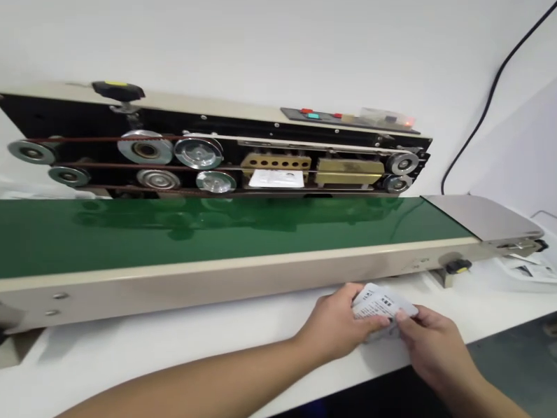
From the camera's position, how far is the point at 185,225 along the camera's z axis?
39.6cm

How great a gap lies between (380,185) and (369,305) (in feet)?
0.882

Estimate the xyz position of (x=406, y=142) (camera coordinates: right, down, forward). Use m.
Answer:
(0.220, -0.154, 0.358)

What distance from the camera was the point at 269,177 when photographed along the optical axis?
0.977 ft

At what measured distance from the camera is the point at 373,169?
33.8 cm

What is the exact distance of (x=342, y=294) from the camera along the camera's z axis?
0.254 meters

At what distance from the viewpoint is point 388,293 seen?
0.842ft

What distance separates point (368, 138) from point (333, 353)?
38.5 centimetres

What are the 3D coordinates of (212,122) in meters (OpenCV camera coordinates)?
(-0.088, -0.161, 0.363)

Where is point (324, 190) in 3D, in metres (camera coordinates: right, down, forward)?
(0.078, -0.041, 0.373)

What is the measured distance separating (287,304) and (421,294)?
0.238 m

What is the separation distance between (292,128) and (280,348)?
1.186 feet

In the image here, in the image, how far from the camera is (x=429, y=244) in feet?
0.788

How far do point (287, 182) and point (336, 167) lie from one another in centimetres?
9.5

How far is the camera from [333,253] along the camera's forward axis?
0.247m

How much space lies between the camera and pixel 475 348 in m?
0.800

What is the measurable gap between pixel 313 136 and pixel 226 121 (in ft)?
0.414

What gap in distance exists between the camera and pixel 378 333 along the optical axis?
0.835ft
